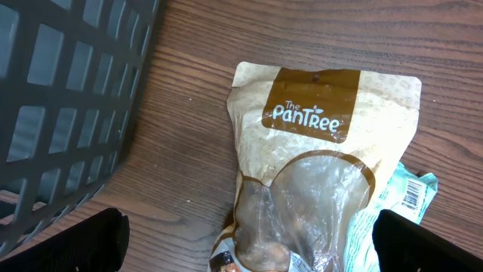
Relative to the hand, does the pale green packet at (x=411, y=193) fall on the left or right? Right.
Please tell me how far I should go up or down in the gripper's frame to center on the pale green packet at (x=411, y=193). 67 mm down.
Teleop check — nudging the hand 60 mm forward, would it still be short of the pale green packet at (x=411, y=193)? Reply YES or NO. YES.
